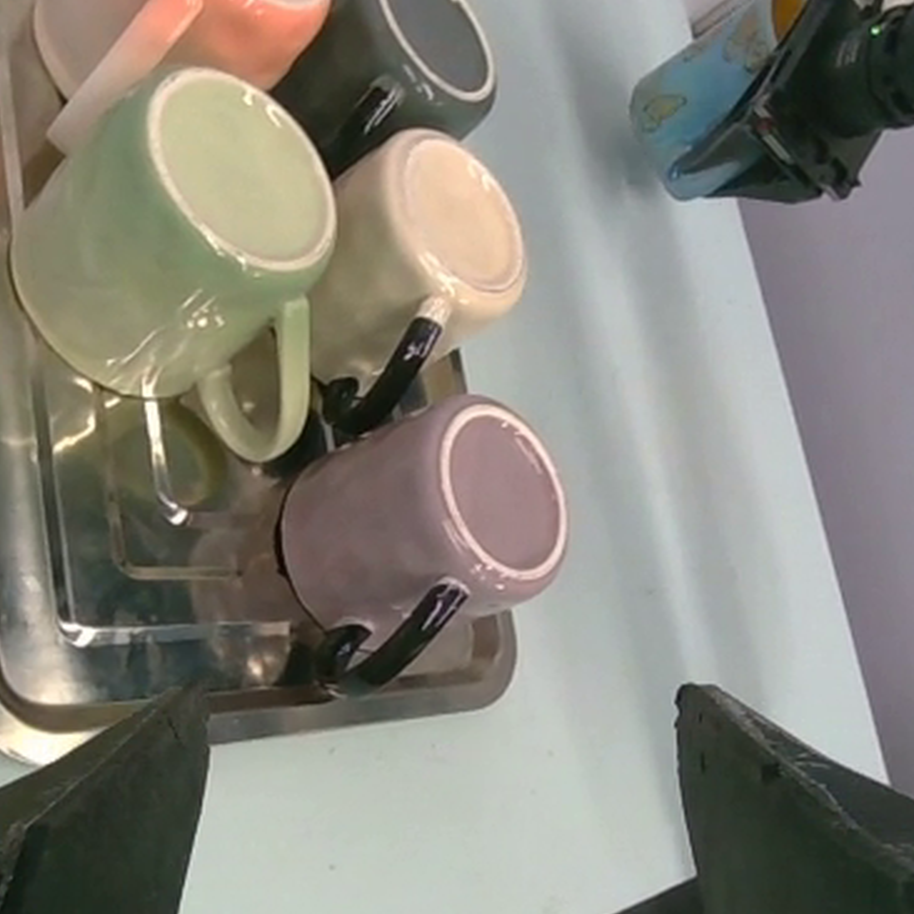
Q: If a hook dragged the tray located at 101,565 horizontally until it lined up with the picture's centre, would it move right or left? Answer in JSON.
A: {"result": "right"}
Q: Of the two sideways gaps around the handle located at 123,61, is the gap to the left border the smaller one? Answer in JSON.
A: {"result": "yes"}
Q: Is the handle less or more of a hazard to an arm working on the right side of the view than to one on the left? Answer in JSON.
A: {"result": "less"}
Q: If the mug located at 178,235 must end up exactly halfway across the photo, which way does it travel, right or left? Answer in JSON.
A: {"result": "right"}
